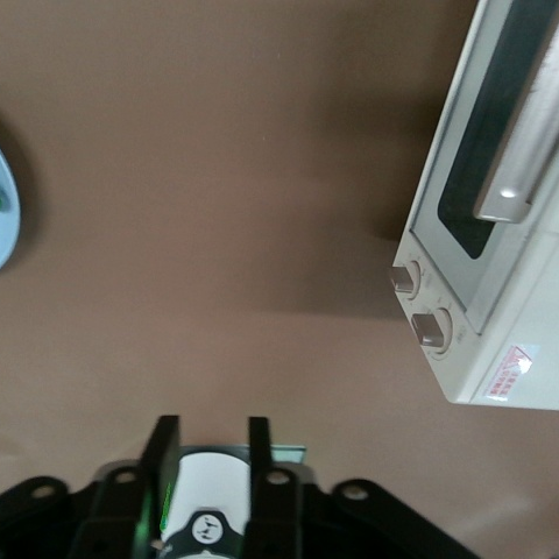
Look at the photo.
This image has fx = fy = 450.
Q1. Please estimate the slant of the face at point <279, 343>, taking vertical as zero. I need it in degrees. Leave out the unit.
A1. 90

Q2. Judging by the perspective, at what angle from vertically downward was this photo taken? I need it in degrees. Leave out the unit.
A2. 34

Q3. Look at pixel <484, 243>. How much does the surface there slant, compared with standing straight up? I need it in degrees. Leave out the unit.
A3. 5

